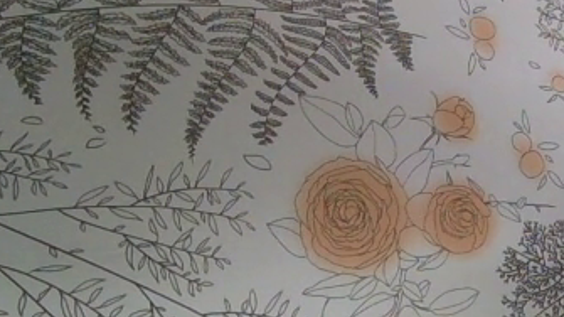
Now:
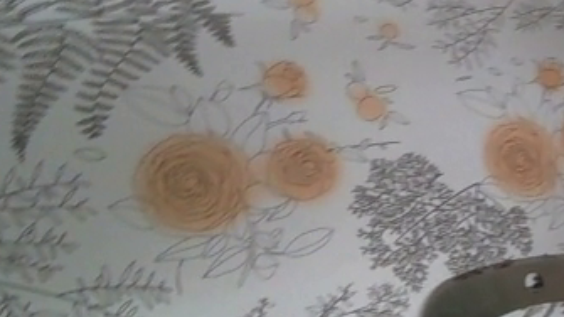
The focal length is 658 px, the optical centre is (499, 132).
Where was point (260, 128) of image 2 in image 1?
[424, 166]
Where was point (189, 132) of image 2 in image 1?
[356, 156]
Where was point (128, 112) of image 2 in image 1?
[301, 122]
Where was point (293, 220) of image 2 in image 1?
[442, 273]
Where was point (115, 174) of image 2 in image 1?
[278, 189]
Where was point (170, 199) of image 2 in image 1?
[328, 228]
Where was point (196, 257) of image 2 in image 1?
[343, 297]
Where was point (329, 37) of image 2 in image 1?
[502, 79]
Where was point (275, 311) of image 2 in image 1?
out of view
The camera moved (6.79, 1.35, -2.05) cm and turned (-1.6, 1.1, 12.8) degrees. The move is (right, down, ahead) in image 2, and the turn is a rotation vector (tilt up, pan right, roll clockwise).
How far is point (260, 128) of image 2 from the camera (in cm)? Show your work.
Match in image 1: (424, 166)
Lens distortion: small
Without the rotation = (424, 166) rotated by (1.6, -1.1, -12.8) degrees = (419, 165)
Shift in x = 419 - 260 = 159 px
Pixels from centre = 419 - 499 = -80 px
Depth = (focal length * move right - pixels from centre * move ahead) / shift = (658 * 6.79 - (-80) * (-2.05)) / 159 = (4467.82 - 164) / 159 = 4303.82 / 159 = 27.1 cm
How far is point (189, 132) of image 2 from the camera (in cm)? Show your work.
Match in image 1: (356, 156)
Lens distortion: small
Without the rotation = (356, 156) rotated by (1.6, -1.1, -12.8) degrees = (350, 170)
Shift in x = 350 - 189 = 161 px
Pixels from centre = 350 - 499 = -149 px
Depth = (focal length * move right - pixels from centre * move ahead) / shift = (658 * 6.79 - (-149) * (-2.05)) / 161 = (4467.82 - 305.45) / 161 = 4162.37 / 161 = 25.9 cm
